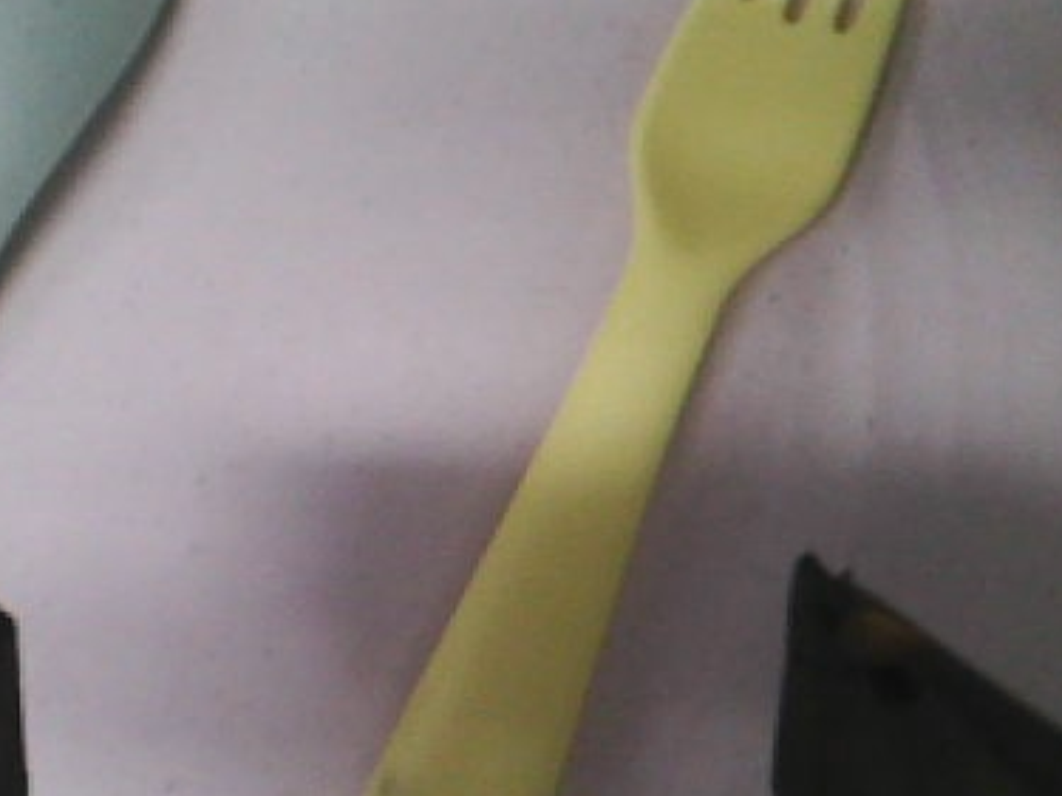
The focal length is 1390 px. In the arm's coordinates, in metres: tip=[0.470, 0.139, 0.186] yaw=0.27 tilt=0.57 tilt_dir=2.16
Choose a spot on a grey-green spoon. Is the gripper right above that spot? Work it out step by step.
Grey-green spoon: at (24, 12)
Going straight down, the gripper lands at: (482, 666)
Gap right in the picture ≈ -0.052 m
Gap up in the picture ≈ 0.081 m
Picture right, in the arm's axes = (cos(yaw), sin(yaw)) = (cos(0.27), sin(0.27)) = (0.964, 0.267)
Picture up, in the arm's axes = (-sin(yaw), cos(yaw)) = (-0.267, 0.964)
Move = gap right * picture right + gap up * picture up = -0.052 * (0.964, 0.267) + 0.081 * (-0.267, 0.964) = (-0.072, 0.064) m
Goal = tip + move = (0.470, 0.139) + (-0.072, 0.064) = (0.398, 0.203) m
Length of the move = sqrt((-0.072)^2 + 0.064^2) = 0.096 m
Lined up (within 0.02 m)? 0.096 >= 0.02, so no
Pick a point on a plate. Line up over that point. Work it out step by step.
Plate: at (264, 369)
Going straight down, the gripper lands at: (482, 666)
Gap right in the picture ≈ -0.027 m
Gap up in the picture ≈ 0.038 m
Picture right, in the arm's axes = (cos(yaw), sin(yaw)) = (cos(0.27), sin(0.27)) = (0.964, 0.267)
Picture up, in the arm's axes = (-sin(yaw), cos(yaw)) = (-0.267, 0.964)
Move = gap right * picture right + gap up * picture up = -0.027 * (0.964, 0.267) + 0.038 * (-0.267, 0.964) = (-0.036, 0.029) m
Goal = tip + move = (0.470, 0.139) + (-0.036, 0.029) = (0.434, 0.168) m
Length of the move = sqrt((-0.036)^2 + 0.029^2) = 0.046 m
Lined up already (within 0.02 m)? 0.046 >= 0.02, so no
